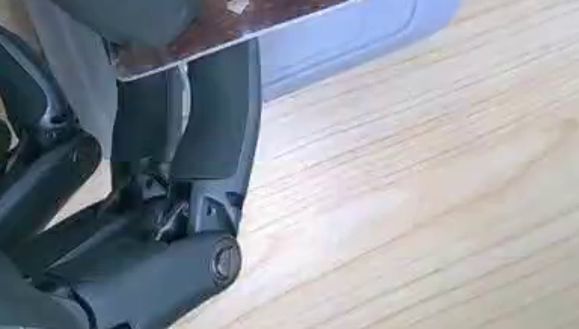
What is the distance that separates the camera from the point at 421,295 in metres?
0.254

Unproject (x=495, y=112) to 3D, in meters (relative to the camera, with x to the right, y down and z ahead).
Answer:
(0.072, -0.019, 0.246)

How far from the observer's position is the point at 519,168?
25.6cm

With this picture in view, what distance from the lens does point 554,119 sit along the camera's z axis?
25.7 cm

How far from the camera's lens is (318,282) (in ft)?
0.772

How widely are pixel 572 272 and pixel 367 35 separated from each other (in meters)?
0.145

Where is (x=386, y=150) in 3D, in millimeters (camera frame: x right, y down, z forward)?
(32, -5, 232)

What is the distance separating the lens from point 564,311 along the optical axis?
28.5 cm

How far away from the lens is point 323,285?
0.775 feet

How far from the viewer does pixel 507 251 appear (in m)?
0.265

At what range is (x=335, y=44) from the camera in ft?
0.643

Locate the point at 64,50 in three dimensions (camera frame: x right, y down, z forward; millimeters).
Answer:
(-65, -33, 179)

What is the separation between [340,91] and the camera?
21.9cm
